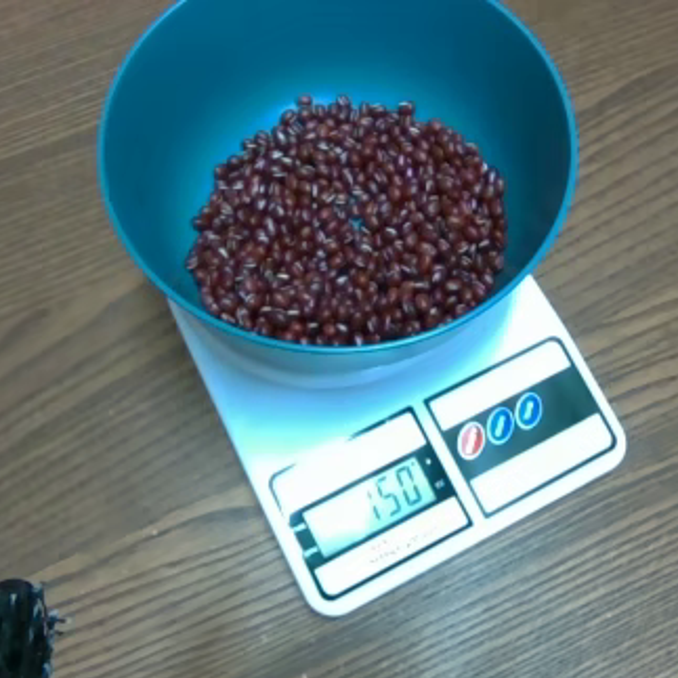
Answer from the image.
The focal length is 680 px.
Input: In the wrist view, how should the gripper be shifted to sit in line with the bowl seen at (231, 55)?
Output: 2.4 inches left, then 2.7 inches up
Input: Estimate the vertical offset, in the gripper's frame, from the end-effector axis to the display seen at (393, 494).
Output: 3.8 inches down
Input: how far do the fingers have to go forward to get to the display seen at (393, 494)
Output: 6.5 inches
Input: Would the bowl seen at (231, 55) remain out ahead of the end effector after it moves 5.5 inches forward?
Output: yes
